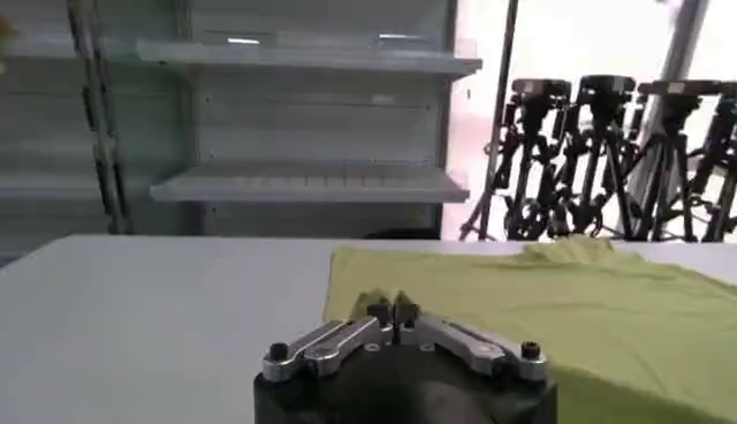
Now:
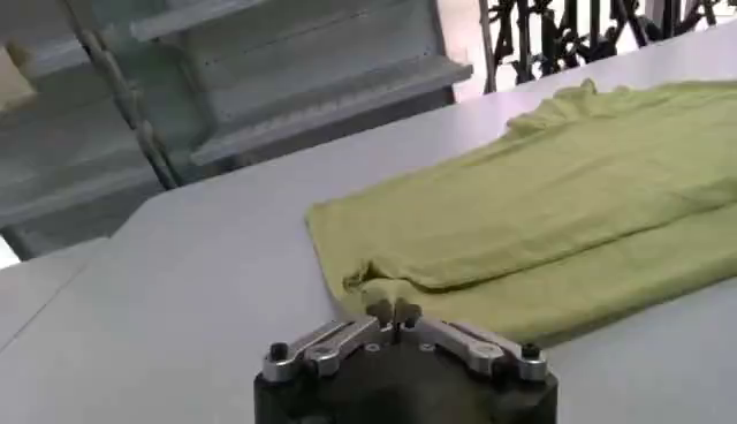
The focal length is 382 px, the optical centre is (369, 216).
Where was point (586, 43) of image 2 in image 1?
[576, 201]
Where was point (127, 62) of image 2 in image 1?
[115, 72]
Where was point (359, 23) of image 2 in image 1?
[372, 114]
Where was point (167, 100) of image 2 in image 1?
[149, 123]
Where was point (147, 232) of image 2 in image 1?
[26, 289]
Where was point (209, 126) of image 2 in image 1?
[186, 161]
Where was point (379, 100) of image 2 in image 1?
[369, 195]
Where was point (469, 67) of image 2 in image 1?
[466, 191]
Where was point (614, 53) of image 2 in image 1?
[600, 219]
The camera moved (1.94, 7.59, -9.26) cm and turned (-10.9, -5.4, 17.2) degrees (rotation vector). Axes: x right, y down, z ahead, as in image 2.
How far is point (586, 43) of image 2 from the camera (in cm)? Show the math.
Same point in image 1: (576, 201)
Lens distortion: small
With the camera's turn undone = (576, 201) rotated by (10.9, 5.4, -17.2) degrees = (608, 51)
Parallax in x = 608 - 586 = 22 px
Pixels from centre = 608 - 369 = 239 px
Depth = (focal length * move right - pixels from centre * move ahead) / parallax = (382 * 1.94 - 239 * (-9.26)) / 22 = (741.08 - (-2213.14)) / 22 = 2954.22 / 22 = 134.3 cm
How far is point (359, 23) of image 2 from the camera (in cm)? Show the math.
Same point in image 1: (372, 114)
Lens distortion: small
With the camera's turn undone = (372, 114) rotated by (10.9, 5.4, -17.2) degrees = (365, 30)
Parallax in y = 30 - 23 = 7 px, too small to triangulate
Depth by eye ~ 137.1 cm
